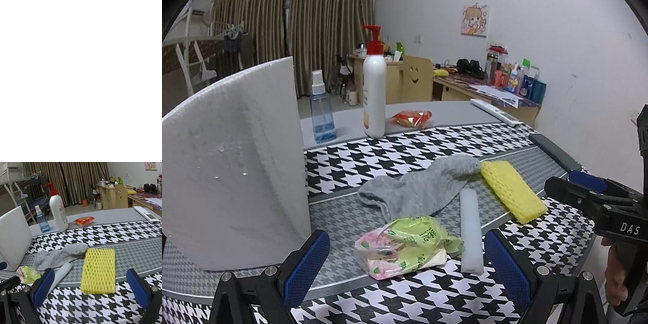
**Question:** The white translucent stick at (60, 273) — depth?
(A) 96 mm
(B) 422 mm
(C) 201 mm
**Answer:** C

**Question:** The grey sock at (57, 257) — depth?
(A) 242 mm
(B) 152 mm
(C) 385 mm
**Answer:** A

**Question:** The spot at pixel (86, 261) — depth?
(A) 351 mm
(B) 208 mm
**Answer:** B

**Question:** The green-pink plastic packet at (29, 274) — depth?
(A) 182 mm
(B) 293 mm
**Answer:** A

